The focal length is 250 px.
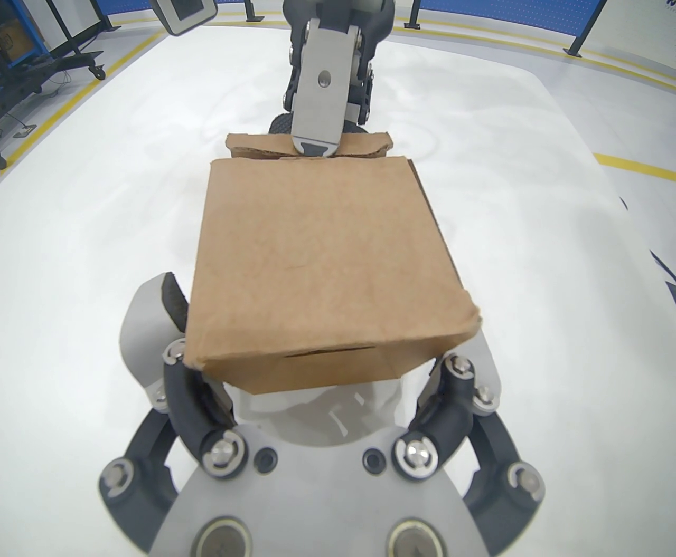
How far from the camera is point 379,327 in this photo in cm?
7.0

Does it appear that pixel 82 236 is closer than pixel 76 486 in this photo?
No

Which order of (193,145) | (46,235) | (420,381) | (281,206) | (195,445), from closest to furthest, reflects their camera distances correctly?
(195,445) → (281,206) → (420,381) → (46,235) → (193,145)

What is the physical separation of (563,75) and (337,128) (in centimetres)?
283.3

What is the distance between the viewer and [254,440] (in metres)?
0.061

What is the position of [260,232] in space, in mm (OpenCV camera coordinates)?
(-21, -17, 82)

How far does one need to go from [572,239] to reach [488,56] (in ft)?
8.389

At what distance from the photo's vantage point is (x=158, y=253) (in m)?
0.172

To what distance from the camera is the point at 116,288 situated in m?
0.157

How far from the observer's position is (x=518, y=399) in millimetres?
135

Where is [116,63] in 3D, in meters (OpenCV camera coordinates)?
(-1.608, -1.711, 1.773)

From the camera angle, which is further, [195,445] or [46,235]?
[46,235]

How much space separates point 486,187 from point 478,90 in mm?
204

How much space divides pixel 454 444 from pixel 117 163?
0.306 metres

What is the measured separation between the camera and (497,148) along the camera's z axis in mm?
254

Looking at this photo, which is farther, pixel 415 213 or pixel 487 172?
pixel 487 172

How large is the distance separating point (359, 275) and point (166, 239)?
16.2 centimetres

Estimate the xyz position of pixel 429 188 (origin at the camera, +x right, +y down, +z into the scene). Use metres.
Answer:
(0.092, -0.083, 0.217)

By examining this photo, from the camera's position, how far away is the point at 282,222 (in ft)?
0.277

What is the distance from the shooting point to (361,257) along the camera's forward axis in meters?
0.080

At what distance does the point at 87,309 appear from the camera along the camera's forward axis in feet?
0.489

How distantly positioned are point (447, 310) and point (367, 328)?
0.025 meters

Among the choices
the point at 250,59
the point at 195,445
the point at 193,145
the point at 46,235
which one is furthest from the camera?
the point at 250,59
